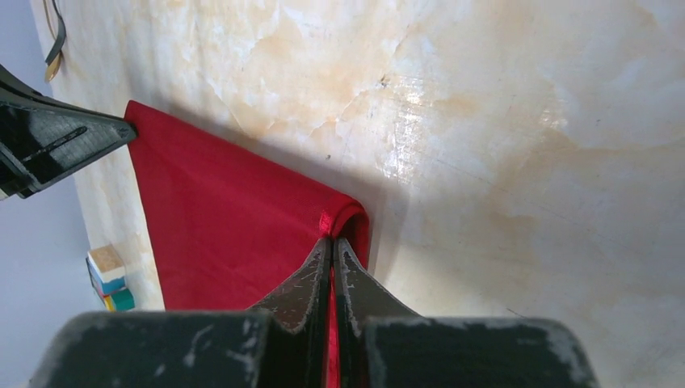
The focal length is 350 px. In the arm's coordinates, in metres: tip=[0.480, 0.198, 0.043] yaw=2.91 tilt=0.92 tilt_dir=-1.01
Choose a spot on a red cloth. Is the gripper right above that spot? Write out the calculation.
Red cloth: at (241, 214)
Going straight down, the gripper lands at: (361, 232)
Error right in the image ~ -0.087 m
Error up in the image ~ -0.010 m, ignoring height (the point only appears above the landing spot because of the viewpoint)
Image right, in the arm's axes = (cos(yaw), sin(yaw)) = (cos(2.91), sin(2.91)) = (-0.973, 0.230)
Image up, in the arm's axes = (-sin(yaw), cos(yaw)) = (-0.230, -0.973)
Move = error right * image right + error up * image up = -0.087 * (-0.973, 0.230) + (-0.010) * (-0.230, -0.973) = (0.087, -0.010) m
Target = tip + move = (0.480, 0.198) + (0.087, -0.010) = (0.567, 0.188) m
Distance to move = sqrt(0.087**2 + (-0.010)**2) = 0.088 m
Lined up (within 0.02 m)? 0.088 >= 0.02, so no
